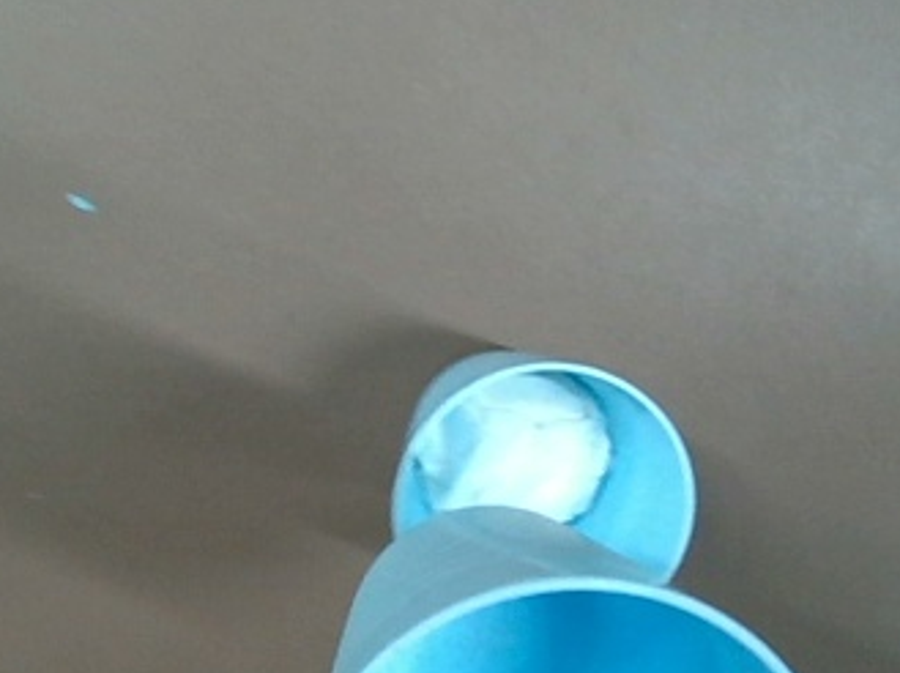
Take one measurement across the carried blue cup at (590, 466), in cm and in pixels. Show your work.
Real size ≈ 9.4 cm
Opposite edges: (409, 434), (694, 485)
Size in pixels = √((694 - 409)² + (485 - 434)²) = 290 px
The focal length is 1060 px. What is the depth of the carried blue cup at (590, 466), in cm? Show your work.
Depth = focal length × real size / size in pixels = 1060 × 9.4 / 290 = 34.4 cm
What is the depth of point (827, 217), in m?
0.333
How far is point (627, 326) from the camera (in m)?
0.339
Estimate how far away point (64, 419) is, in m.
0.339
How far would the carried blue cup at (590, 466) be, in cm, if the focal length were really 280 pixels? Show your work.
Depth = focal length × real size / size in pixels = 280 × 9.4 / 290 = 9.1 cm
